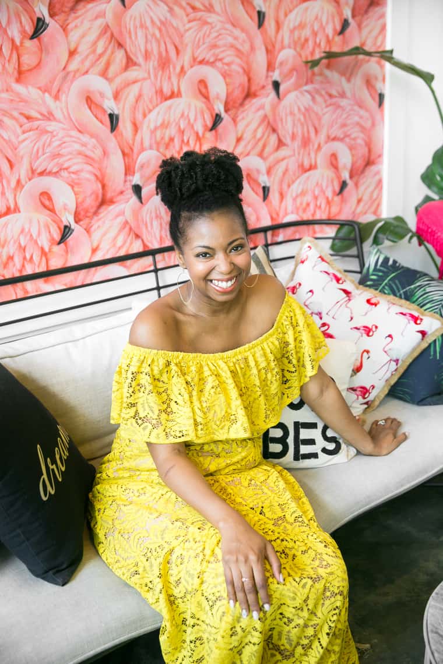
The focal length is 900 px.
longest extent of the off-the-shoulder ruffle: 1.6 ft
the off-the-shoulder ruffle depth: 6.4 ft
